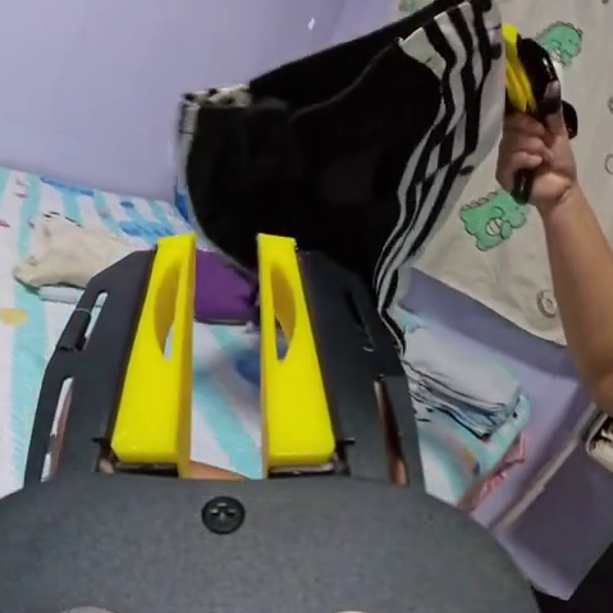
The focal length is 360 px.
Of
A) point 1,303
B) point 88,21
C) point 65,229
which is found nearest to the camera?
point 1,303

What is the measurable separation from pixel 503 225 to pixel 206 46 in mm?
1705

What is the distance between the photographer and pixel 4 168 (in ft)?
3.838

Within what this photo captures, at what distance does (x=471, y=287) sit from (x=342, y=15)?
1.922 m

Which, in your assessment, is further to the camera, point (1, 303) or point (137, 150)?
point (137, 150)

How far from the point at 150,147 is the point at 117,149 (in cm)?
18.6

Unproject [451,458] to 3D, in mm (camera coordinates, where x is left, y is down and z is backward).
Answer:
(-370, 387, -857)

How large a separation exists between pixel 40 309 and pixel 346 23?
238.7 cm

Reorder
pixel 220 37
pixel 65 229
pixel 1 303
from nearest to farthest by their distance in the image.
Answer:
pixel 1 303, pixel 65 229, pixel 220 37

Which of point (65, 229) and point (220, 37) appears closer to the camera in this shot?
point (65, 229)

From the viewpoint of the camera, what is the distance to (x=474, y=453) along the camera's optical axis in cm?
91.3

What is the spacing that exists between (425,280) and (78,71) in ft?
6.296

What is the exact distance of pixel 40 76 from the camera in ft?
3.625

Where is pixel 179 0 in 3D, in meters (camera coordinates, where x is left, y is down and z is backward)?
(0.588, -1.547, -1.312)

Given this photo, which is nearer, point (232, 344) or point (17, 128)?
point (232, 344)

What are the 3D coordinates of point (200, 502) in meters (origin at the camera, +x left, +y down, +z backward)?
(0.016, 0.033, -0.054)

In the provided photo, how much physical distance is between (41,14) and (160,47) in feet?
2.097

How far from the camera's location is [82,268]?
73.6 cm

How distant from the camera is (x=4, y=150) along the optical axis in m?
1.169

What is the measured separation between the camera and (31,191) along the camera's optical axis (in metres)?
1.130

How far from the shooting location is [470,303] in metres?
1.470

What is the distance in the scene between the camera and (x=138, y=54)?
4.429ft

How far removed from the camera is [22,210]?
3.130 ft
